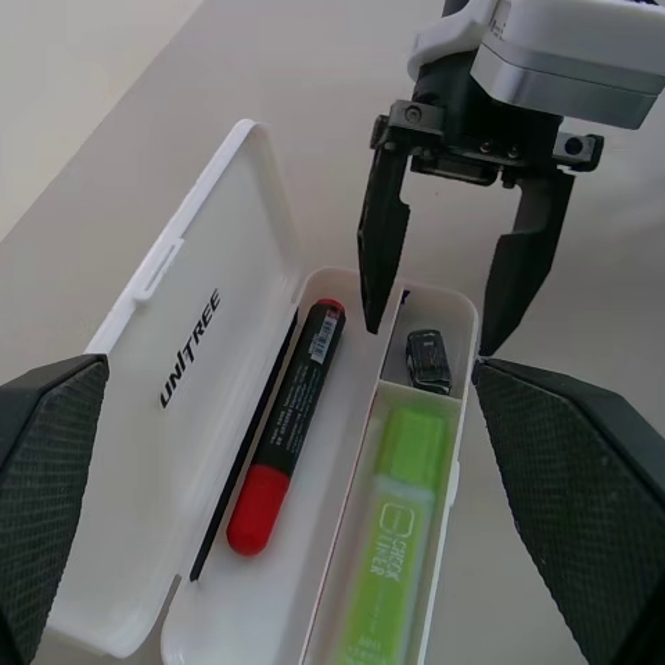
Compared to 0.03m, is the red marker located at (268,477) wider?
no
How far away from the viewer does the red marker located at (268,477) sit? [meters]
0.217m from the camera.
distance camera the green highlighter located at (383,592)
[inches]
7.7in from the camera.
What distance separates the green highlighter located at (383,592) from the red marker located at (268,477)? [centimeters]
roughly 5.9cm
